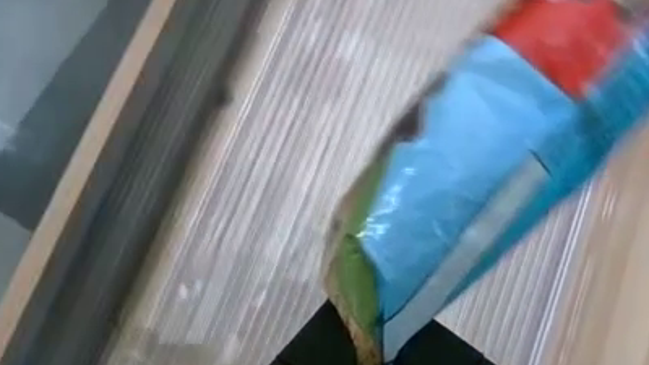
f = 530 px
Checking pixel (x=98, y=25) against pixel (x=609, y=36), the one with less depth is pixel (x=609, y=36).
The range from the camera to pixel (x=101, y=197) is 149 millimetres.
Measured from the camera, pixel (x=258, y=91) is 171 millimetres away.
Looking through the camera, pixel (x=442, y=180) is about 83 millimetres away.
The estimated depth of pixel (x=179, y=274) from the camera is 152 millimetres.
